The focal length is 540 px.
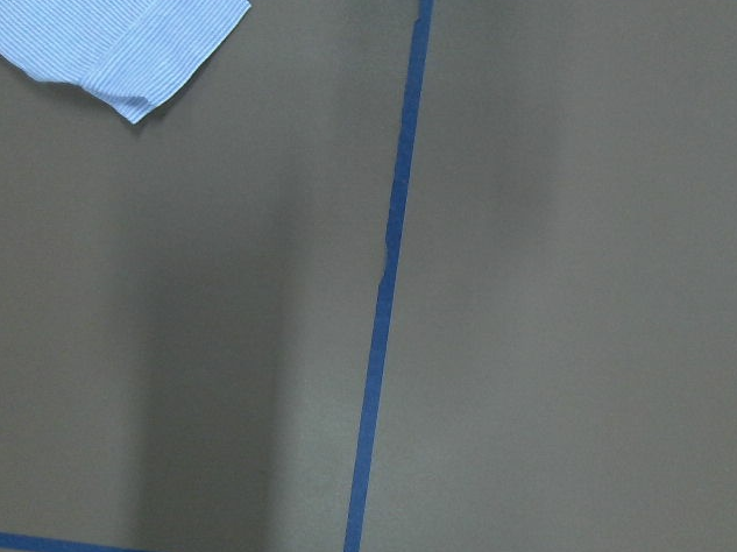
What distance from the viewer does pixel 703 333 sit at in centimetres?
33.2

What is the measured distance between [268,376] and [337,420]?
0.166 ft

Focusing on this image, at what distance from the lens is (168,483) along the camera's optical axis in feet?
1.10

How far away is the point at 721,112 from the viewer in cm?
32.4

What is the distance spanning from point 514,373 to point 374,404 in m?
0.09

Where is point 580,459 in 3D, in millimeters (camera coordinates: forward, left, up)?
(336, -133, -115)

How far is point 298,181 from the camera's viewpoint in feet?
1.07

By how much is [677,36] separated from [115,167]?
0.35 m

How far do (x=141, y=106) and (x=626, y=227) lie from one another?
30.0 cm

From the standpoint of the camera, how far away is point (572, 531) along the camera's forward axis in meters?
0.34

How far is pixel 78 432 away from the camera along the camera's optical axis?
334mm

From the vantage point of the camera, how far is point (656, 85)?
32.3 cm

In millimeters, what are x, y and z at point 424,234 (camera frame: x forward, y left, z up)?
(328, -34, 25)

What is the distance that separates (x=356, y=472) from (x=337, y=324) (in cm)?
9.4

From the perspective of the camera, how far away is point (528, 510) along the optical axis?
0.34m

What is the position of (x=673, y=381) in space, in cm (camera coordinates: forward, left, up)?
(33.4, -19.0, -6.6)

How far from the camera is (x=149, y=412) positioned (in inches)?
13.13

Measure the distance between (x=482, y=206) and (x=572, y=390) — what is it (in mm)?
127
